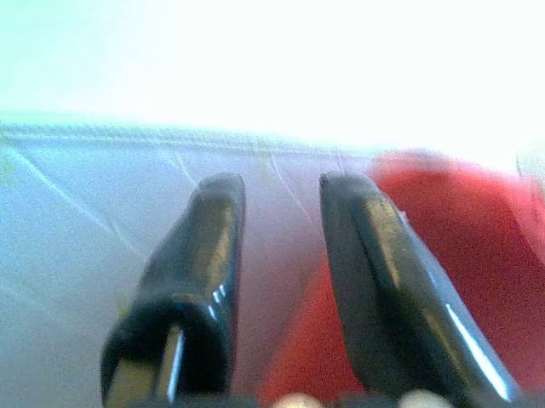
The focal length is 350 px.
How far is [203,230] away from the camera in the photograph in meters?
0.061

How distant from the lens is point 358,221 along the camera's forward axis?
0.213 feet

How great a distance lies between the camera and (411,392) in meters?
0.067
